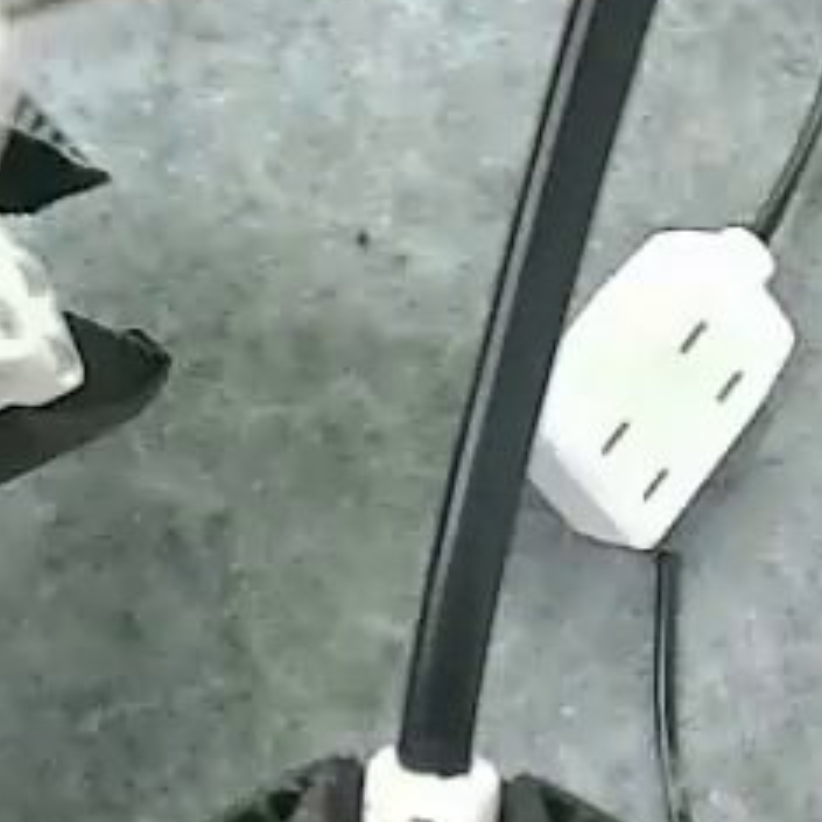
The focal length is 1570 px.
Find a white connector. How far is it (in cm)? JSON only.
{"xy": [669, 362], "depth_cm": 25.6}
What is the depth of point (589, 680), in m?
0.269
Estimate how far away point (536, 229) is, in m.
0.117
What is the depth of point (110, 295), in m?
0.268
